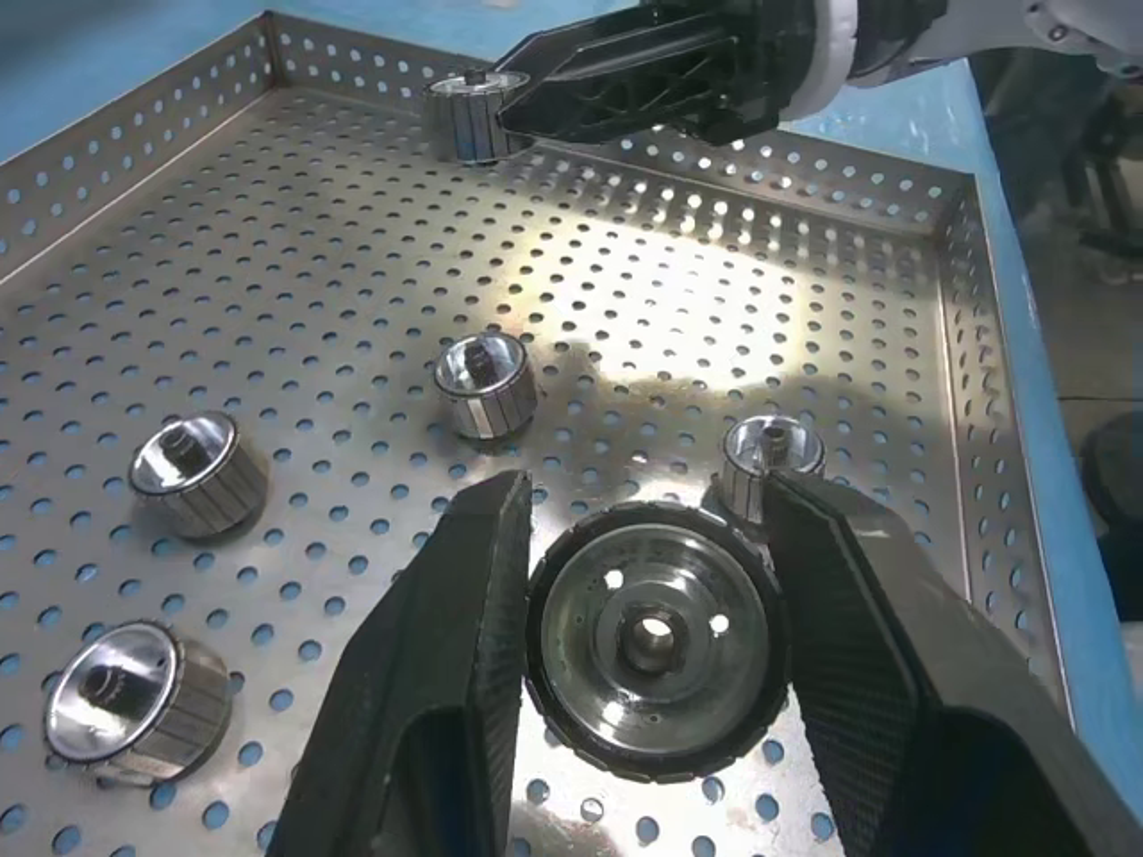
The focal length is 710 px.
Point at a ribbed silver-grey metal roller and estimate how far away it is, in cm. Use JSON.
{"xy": [759, 445], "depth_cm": 23.3}
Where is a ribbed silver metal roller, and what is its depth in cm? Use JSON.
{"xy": [200, 474], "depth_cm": 20.7}
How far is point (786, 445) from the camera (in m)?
0.232
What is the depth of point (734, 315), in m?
0.309
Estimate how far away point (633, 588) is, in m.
0.094
